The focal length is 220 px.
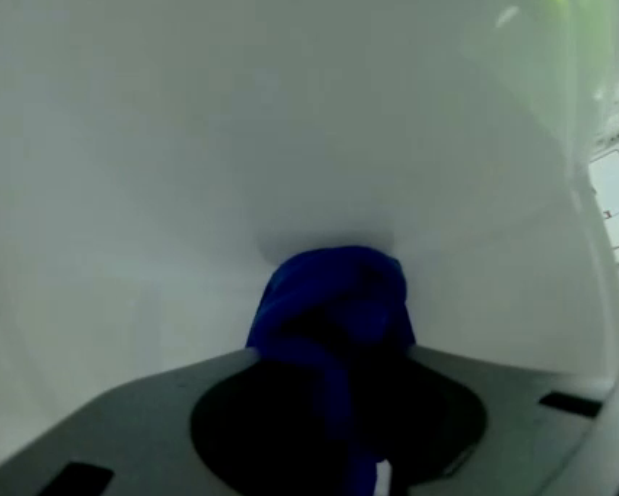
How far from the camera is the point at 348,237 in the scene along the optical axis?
9.8 cm

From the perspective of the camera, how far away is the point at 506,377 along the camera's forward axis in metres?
0.047

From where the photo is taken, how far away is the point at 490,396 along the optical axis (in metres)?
0.041

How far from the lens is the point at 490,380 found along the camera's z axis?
49 millimetres

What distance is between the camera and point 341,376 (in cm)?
8.4

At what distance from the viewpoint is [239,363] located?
0.247 feet

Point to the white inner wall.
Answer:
(296, 77)

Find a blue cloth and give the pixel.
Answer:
(332, 302)

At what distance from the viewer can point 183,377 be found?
2.49 inches
